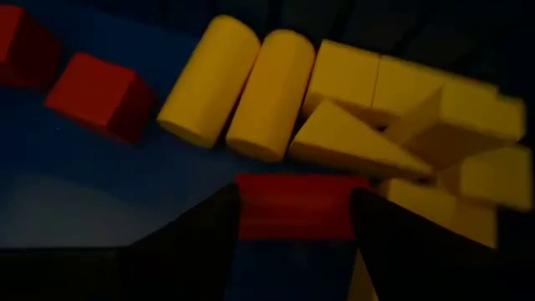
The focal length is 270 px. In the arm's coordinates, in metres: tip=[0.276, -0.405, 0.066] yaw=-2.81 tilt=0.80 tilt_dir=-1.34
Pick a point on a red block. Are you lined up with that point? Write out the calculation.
Red block: pixel (298, 208)
Going straight down, the gripper lands at: (296, 198)
Offset right in the picture: about 0.001 m
Offset up in the picture: about -0.004 m
Picture right, in the arm's axes = (cos(yaw), sin(yaw)) = (cos(-2.81), sin(-2.81)) = (-0.946, -0.326)
Picture up, in the arm's axes = (-sin(yaw), cos(yaw)) = (0.326, -0.946)
Move = offset right * picture right + offset up * picture up = 0.001 * (-0.946, -0.326) + (-0.004) * (0.326, -0.946) = (-0.002, 0.003) m
New position = tip + move = (0.276, -0.405) + (-0.002, 0.003) = (0.274, -0.402) m
Distance to move = sqrt((-0.002)^2 + 0.003^2) = 0.004 m
Lined up (within 0.02 m)? 0.004 < 0.02, so yes
